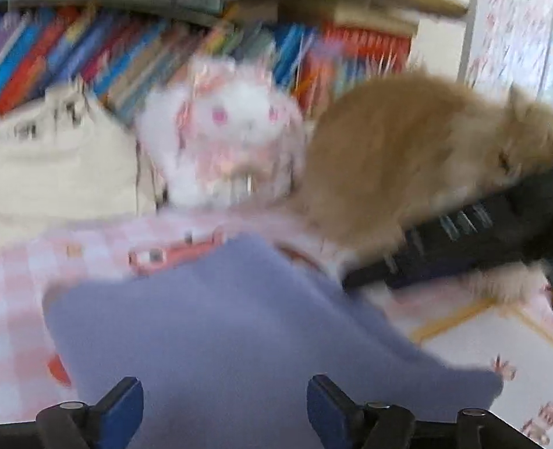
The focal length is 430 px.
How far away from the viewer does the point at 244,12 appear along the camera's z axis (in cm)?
60.6

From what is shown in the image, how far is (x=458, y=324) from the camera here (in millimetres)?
374

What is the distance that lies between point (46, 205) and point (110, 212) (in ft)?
0.235

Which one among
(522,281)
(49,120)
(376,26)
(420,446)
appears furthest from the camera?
(376,26)

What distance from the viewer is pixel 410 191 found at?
1.389 ft

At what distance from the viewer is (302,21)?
2.218 feet

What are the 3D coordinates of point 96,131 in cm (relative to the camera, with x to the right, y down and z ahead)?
(-20.7, -11.3, 47.1)

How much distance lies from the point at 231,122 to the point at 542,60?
1549 millimetres

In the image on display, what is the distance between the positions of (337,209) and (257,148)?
0.376ft

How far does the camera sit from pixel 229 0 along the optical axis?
1.927 feet

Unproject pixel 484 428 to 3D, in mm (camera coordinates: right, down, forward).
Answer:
(49, 44, 83)

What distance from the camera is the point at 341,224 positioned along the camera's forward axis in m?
0.467

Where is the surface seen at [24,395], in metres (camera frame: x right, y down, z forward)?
(-0.160, 0.107, 0.228)

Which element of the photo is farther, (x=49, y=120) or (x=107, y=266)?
(x=49, y=120)

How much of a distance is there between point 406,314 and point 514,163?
174mm

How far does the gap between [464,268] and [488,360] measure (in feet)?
0.655

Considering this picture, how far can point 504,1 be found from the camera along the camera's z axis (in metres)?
1.148

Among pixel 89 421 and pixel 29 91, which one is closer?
pixel 89 421

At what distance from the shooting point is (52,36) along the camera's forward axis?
1.501 ft

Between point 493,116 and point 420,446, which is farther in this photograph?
point 493,116

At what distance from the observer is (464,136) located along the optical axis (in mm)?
393

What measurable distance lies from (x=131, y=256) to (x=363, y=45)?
535 mm

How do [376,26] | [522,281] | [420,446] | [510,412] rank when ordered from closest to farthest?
[420,446]
[510,412]
[522,281]
[376,26]
